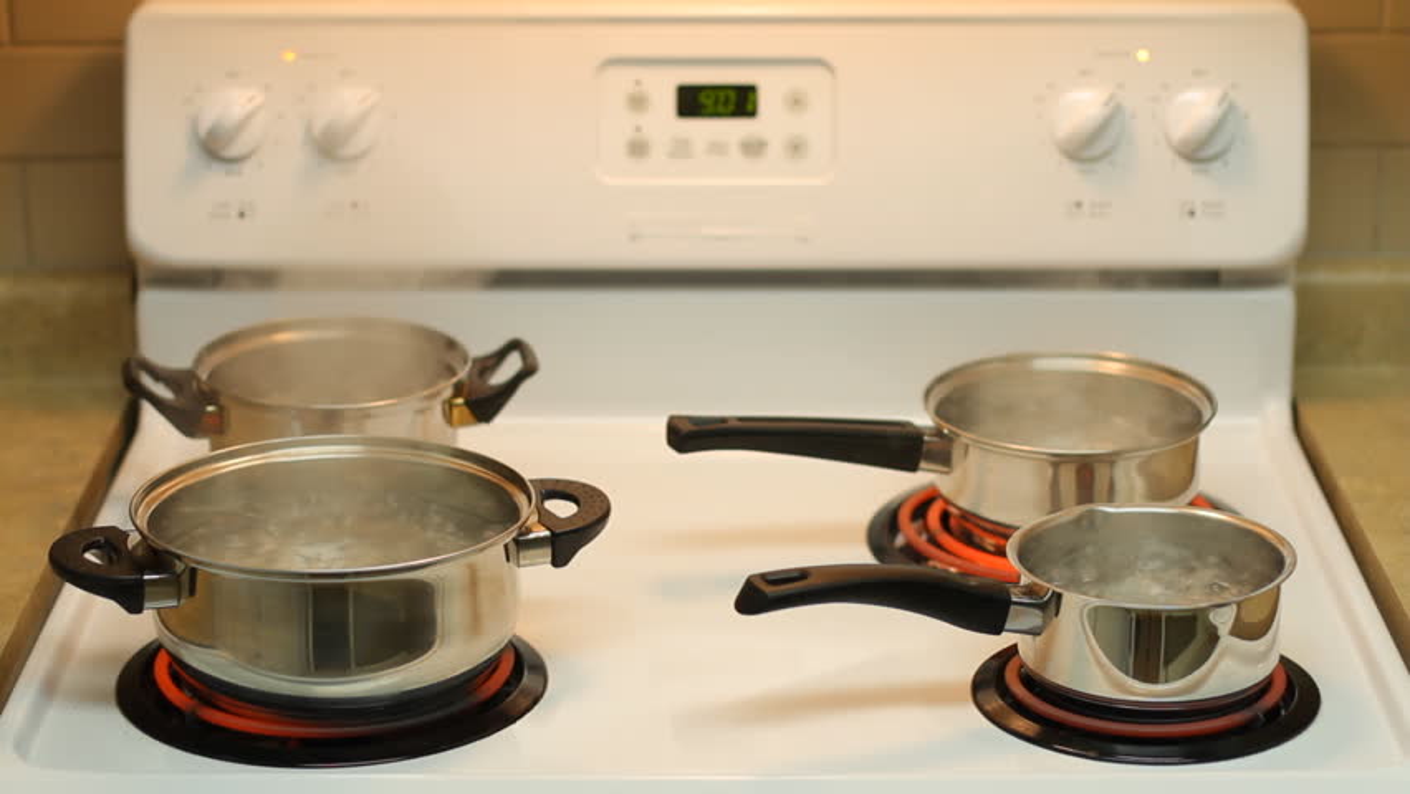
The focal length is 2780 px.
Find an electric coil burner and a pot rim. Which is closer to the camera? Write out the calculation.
Electric coil burner: pixel (323, 723), depth: about 150.3 cm
Pot rim: pixel (316, 452), depth: about 165.3 cm
Depths: 150.3 < 165.3
Answer: electric coil burner
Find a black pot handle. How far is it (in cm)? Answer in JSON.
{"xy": [884, 593], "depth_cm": 148.5}
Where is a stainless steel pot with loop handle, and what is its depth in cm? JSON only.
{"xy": [333, 561], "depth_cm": 163.2}
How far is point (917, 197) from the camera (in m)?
1.925
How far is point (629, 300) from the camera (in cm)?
198.5
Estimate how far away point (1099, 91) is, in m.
1.899
